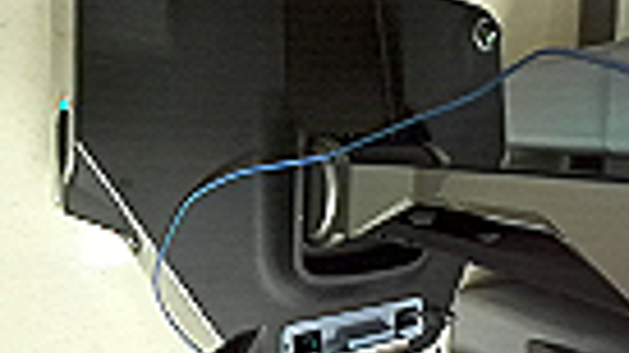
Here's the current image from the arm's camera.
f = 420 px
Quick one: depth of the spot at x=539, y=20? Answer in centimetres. 120.4 centimetres
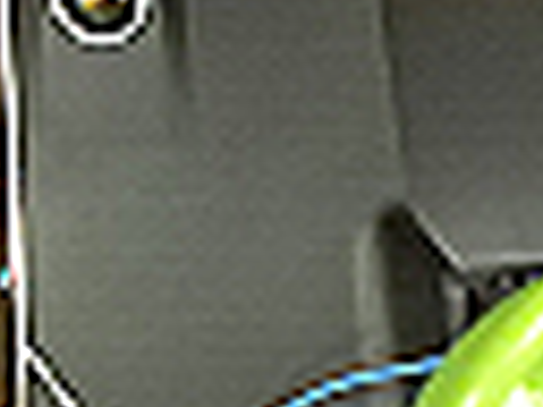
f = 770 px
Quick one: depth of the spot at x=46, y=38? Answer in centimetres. 43.1 centimetres
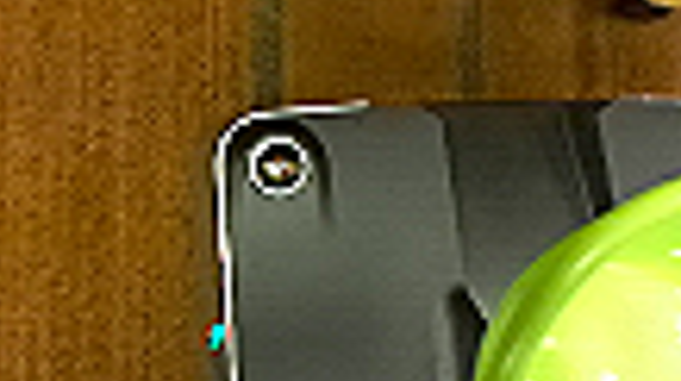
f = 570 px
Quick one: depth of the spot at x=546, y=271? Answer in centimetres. 13.9 centimetres
